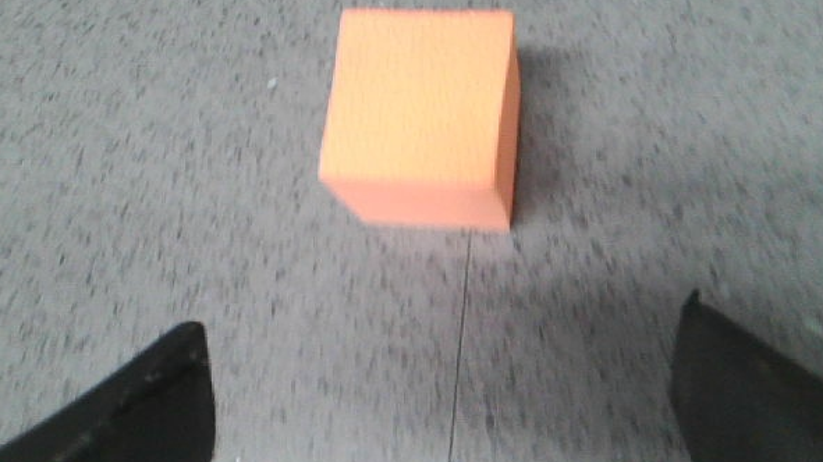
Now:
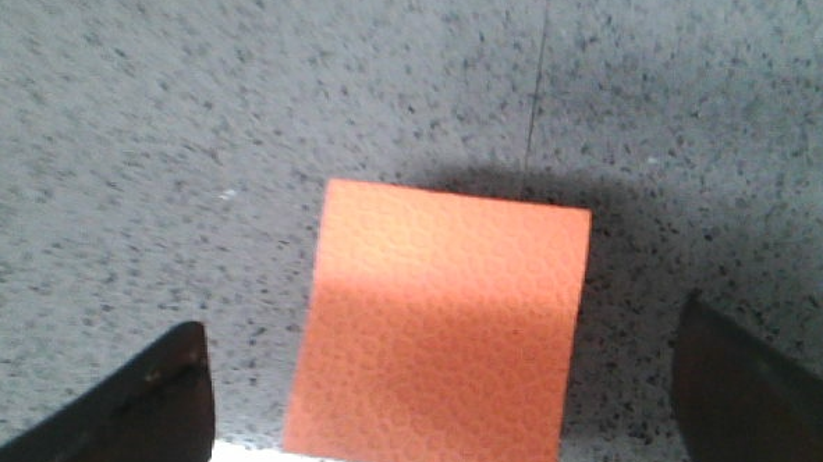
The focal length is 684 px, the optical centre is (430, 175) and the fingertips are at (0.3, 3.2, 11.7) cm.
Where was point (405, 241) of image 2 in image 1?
[394, 42]
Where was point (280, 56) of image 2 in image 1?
out of view
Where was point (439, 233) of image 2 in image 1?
[415, 36]
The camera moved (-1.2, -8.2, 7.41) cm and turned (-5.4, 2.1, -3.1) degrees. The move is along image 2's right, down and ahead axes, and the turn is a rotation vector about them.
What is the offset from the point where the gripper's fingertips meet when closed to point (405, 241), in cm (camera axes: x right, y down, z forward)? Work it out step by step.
Match in image 1: (394, 42)
Lens distortion: small
With the camera's turn undone = (394, 42) rotated by (5.4, -2.1, 3.1) degrees = (377, -29)
Parallax in y = -29 - 241 = -270 px
Pixels from centre = -29 - 175 = -204 px
Depth = (focal length · move down - pixels from centre · move ahead) / parallax = (684 · (-8.2) - (-204) · 7.41) / (-270) = (-5608.8 - (-1511.64)) / (-270) = -4097.16 / (-270) = 15.2 cm
Right of the camera = (x - centre x) · depth / focal length = (405 - 430) · 15.2 / 684 = -0.6 cm
Down from the camera = (y - centre y) · depth / focal length = (241 - 175) · 15.2 / 684 = 1.5 cm
Offset = (right, down, depth) - fingertips = (-0.6, 1.5, 15.2) - (0.3, 3.2, 11.7) = (-0.9, -1.7, 3.5) cm
If I closed now, would that point be between the fingertips? no
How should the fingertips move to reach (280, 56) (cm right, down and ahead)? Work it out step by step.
Match in image 1: out of view, so can't triangulate
Estimated depth ≈ 23.4 cm
Right of the camera = (x - centre x) · depth / focal length = (280 - 430) · 23.4 / 684 = -5.1 cm
Down from the camera = (y - centre y) · depth / focal length = (56 - 175) · 23.4 / 684 = -4.1 cm
Offset = (right, down, depth) - fingertips = (-5.1, -4.1, 23.4) - (0.3, 3.2, 11.7) = (-5.4, -7.3, 11.7) cm
If I closed now, would that point be between the fingertips? no
